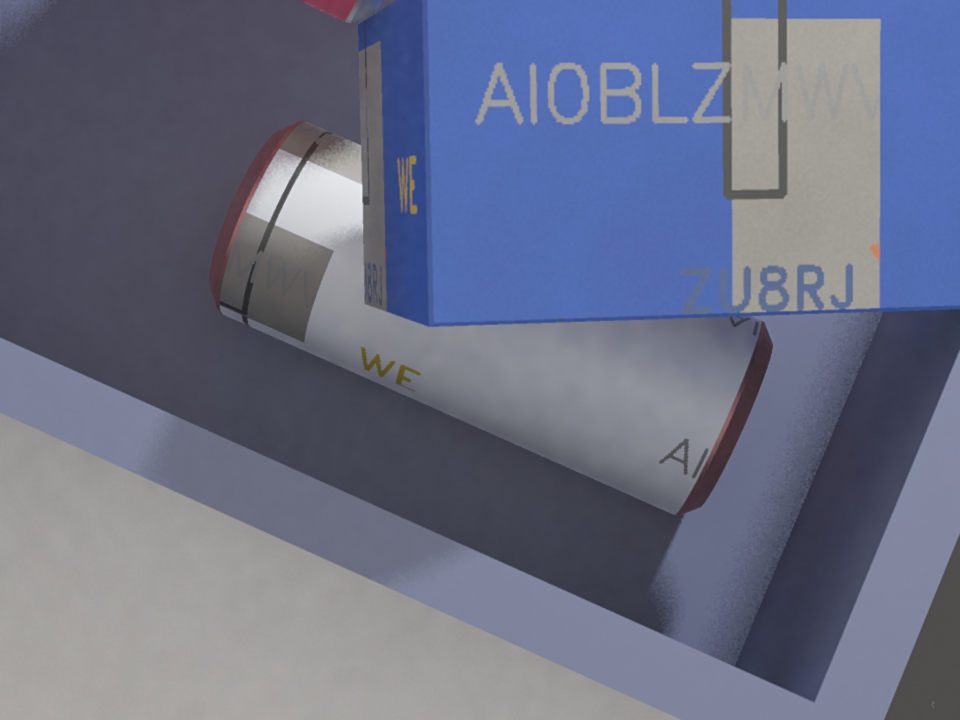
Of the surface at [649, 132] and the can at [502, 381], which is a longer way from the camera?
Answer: the can at [502, 381]
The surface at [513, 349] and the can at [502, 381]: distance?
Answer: 0.9 cm
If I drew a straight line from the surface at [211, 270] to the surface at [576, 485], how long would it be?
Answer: 11.1 cm
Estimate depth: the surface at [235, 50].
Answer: 48.6 cm
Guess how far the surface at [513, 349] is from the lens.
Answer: 42.3 cm
